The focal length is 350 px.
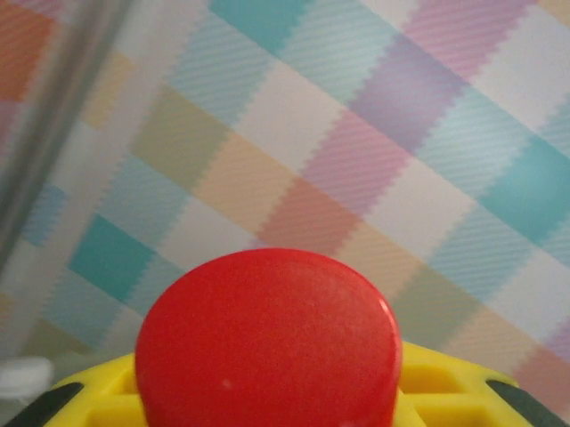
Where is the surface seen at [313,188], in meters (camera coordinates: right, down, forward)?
(0.038, -0.030, 0.390)

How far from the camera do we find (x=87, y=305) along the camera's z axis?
0.448 m

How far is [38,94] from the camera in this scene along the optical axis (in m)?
0.349

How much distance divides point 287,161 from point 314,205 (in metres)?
0.059

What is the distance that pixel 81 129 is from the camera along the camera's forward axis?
39.2 cm

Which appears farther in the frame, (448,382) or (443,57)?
(443,57)

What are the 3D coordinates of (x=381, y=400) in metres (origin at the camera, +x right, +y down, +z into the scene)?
(0.014, 0.025, 0.047)

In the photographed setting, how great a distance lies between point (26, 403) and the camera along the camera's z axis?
0.797 feet

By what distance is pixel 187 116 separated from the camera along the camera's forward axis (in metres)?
0.381

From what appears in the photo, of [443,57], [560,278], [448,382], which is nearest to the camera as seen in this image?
[448,382]

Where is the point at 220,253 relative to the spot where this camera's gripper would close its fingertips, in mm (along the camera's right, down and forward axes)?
(-71, 11, 323)

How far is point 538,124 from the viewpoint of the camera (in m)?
0.357

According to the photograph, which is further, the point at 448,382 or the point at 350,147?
the point at 350,147

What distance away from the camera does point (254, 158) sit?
1.270 ft

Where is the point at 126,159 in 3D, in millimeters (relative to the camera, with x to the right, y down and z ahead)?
(-175, -63, 397)

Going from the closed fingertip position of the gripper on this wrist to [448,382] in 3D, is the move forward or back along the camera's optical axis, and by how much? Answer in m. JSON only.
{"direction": "back", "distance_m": 0.026}

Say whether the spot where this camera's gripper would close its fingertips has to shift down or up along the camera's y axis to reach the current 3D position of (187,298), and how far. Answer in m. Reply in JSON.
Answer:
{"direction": "up", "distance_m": 0.021}

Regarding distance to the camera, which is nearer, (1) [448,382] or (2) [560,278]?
(1) [448,382]

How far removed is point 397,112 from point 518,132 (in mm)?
127

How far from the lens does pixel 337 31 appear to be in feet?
1.152

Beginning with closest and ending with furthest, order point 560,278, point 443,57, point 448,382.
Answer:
point 448,382 < point 443,57 < point 560,278

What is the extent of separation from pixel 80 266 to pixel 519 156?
0.523 metres

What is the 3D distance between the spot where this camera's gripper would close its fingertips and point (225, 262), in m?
0.042

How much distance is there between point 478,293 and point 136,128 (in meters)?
0.432

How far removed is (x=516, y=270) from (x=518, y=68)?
0.712 ft

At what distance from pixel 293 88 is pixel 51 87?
0.246 metres

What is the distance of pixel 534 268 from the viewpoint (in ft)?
1.279
